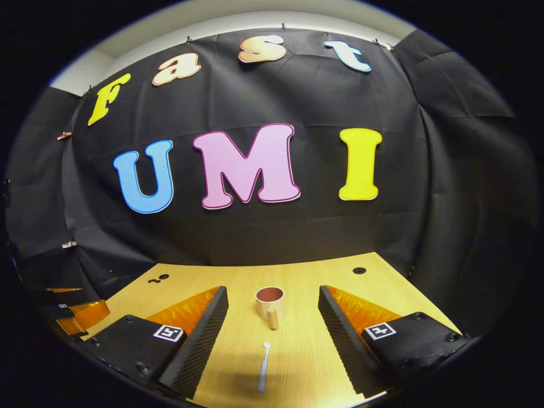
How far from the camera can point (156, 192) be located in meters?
0.603

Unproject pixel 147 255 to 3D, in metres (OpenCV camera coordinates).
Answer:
(-0.649, 0.301, 0.749)

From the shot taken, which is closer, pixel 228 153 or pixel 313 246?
pixel 228 153

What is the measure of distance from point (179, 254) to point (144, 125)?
2.216 feet

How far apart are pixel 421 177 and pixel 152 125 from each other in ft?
3.842

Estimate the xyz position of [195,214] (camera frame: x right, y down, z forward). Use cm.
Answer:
(-29.3, 4.4, 64.9)

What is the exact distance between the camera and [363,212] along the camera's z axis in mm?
655

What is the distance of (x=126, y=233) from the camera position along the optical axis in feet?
2.191

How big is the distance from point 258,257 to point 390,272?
53.0 centimetres

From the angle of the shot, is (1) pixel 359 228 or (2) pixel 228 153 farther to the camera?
(1) pixel 359 228

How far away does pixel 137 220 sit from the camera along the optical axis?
26.25 inches

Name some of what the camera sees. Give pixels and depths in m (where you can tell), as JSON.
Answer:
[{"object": "toothbrush", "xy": [264, 365]}, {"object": "cup", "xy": [270, 303], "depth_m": 0.364}]

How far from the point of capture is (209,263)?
75.8 cm

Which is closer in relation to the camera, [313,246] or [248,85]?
[248,85]

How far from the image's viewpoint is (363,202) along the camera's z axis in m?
0.644

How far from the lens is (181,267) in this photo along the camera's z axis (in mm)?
772

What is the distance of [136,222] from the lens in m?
0.674

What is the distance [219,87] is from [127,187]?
1.897 feet
